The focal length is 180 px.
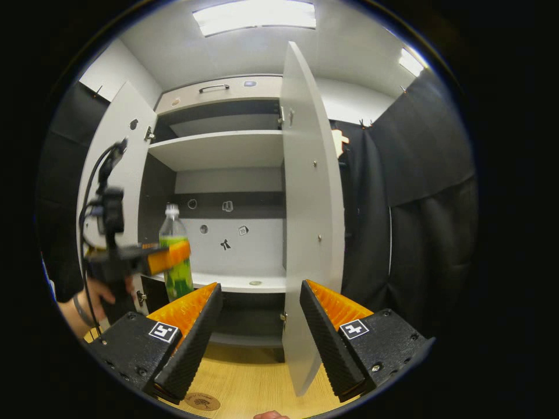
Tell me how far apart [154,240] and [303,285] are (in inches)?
24.05

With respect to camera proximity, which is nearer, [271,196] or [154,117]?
[154,117]

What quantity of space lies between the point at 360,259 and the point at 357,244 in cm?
10.1

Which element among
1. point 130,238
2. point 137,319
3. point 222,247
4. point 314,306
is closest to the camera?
point 137,319

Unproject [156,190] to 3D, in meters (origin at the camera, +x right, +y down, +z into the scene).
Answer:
(-0.443, -0.093, 0.524)

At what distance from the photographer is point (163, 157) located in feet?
1.63

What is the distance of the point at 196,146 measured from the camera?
1.546ft

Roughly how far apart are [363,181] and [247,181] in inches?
25.75

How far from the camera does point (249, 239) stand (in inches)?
26.71

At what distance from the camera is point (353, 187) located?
91.1cm

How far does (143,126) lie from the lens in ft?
1.16

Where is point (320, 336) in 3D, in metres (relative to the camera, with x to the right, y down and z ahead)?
(0.030, 0.088, 0.078)

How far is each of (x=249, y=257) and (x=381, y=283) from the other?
86.0 cm

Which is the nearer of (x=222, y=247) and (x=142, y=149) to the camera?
(x=142, y=149)

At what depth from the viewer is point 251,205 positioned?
0.69m

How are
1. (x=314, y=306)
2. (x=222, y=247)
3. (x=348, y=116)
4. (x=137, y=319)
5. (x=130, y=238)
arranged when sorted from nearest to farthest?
(x=137, y=319) < (x=314, y=306) < (x=130, y=238) < (x=222, y=247) < (x=348, y=116)

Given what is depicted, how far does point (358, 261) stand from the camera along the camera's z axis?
865mm

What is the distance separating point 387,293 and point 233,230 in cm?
106.3

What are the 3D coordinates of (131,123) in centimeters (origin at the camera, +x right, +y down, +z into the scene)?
(-39.9, -30.1, 28.5)

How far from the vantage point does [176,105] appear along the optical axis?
40.9cm

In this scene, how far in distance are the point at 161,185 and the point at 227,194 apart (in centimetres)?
27.9

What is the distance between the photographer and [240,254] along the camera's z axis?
26.43 inches

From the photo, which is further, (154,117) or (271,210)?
(271,210)
